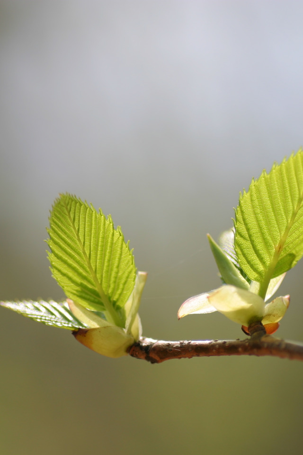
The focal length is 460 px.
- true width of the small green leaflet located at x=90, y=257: 0.016 metres
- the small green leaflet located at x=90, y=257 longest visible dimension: 0.030 metres
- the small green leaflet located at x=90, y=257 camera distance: 0.095 metres
